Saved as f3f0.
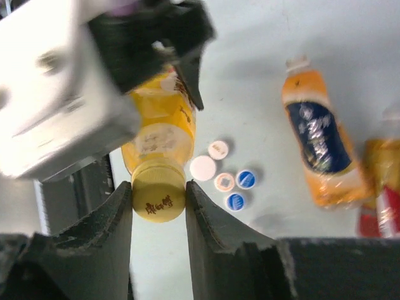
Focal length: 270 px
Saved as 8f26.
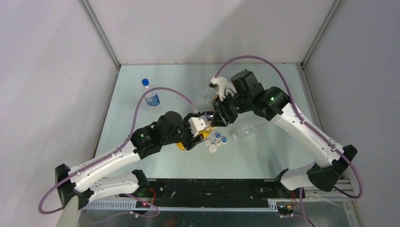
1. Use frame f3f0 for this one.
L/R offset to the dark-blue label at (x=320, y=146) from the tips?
20.9 cm right
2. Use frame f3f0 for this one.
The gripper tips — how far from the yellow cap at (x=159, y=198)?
1.5 cm
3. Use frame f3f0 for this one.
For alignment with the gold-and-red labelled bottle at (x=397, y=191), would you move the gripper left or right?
Right
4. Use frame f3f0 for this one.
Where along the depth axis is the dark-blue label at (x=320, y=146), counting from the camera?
35.2 cm
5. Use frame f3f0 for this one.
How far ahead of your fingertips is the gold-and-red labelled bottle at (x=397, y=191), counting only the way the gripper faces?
9.3 cm
